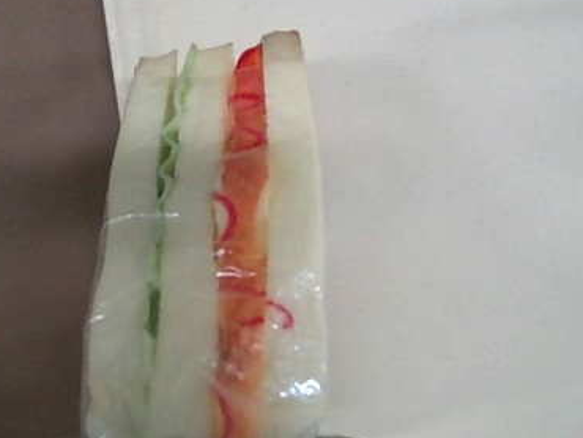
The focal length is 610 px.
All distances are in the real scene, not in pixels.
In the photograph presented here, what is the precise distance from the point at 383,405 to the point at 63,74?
0.18 meters

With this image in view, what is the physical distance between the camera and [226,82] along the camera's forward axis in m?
0.14

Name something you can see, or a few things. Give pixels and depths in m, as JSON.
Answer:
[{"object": "sandwich", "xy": [211, 300], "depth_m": 0.114}]

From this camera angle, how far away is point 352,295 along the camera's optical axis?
0.24 m

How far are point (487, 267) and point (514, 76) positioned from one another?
7.4 centimetres

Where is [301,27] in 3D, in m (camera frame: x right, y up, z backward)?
(0.004, 0.070, -0.222)

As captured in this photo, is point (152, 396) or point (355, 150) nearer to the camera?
point (152, 396)

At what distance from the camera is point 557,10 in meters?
0.23

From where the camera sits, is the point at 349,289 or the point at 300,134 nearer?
the point at 300,134

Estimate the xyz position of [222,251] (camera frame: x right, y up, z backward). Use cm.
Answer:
(-1.3, -0.6, -11.9)

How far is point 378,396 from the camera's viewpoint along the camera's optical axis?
0.26m

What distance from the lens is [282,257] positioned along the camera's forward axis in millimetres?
118

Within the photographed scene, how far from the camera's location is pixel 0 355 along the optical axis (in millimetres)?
245

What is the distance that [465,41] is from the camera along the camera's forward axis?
0.744ft

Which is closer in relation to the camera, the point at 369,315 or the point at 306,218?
the point at 306,218

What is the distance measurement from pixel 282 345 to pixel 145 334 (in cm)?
2.5

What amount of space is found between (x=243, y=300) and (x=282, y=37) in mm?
73

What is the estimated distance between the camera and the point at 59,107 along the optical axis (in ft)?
0.74
